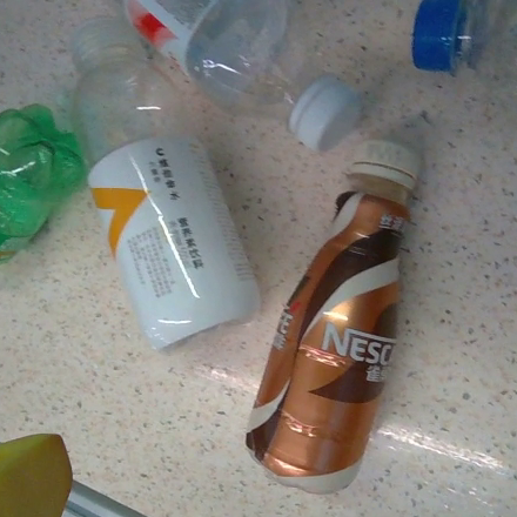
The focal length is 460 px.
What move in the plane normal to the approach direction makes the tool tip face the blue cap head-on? 60mm to the right and 78mm up to line up with the blue cap.
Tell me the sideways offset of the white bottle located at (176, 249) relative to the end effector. About 56mm to the left.
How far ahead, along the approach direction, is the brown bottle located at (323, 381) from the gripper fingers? The brown bottle located at (323, 381) is 95mm ahead.
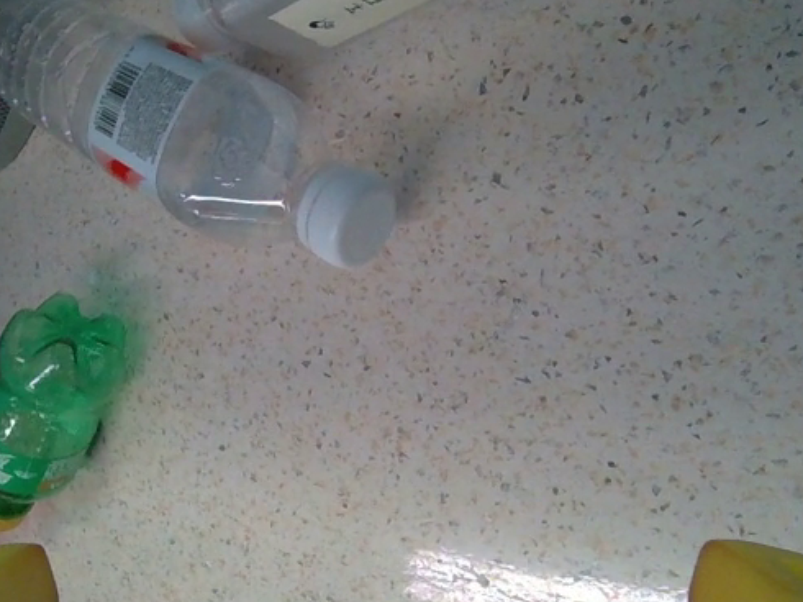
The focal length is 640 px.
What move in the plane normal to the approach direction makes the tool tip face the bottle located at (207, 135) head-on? 54mm to the left and 38mm up to line up with the bottle located at (207, 135).
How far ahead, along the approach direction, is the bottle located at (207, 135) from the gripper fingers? The bottle located at (207, 135) is 155mm ahead.
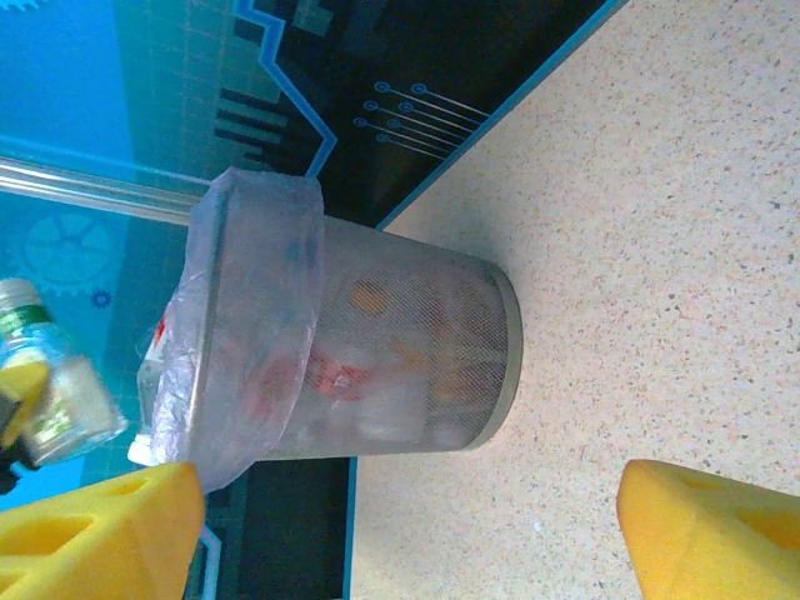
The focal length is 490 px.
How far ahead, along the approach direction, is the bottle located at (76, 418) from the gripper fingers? The bottle located at (76, 418) is 240mm ahead.
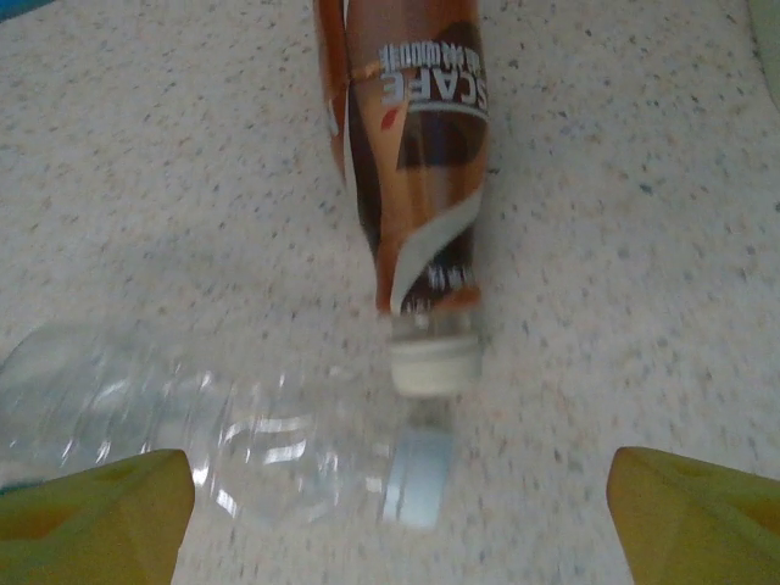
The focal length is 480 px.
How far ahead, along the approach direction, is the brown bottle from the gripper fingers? The brown bottle is 92mm ahead.
